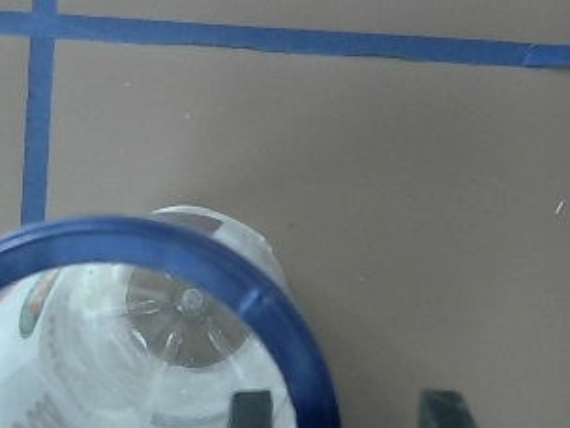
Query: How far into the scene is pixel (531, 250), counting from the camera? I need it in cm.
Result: 34.9 centimeters
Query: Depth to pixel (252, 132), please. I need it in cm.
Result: 35.2 centimeters
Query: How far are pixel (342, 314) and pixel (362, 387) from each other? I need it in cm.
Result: 3.0 centimeters
